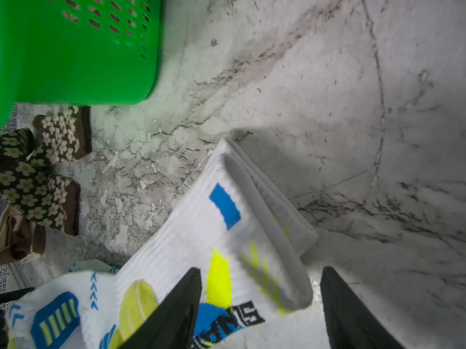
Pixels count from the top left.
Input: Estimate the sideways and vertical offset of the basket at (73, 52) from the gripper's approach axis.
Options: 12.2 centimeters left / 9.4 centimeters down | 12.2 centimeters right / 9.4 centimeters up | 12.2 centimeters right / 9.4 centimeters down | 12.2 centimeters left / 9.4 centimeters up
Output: 12.2 centimeters left / 9.4 centimeters up
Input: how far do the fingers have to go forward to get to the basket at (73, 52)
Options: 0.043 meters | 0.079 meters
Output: 0.079 meters
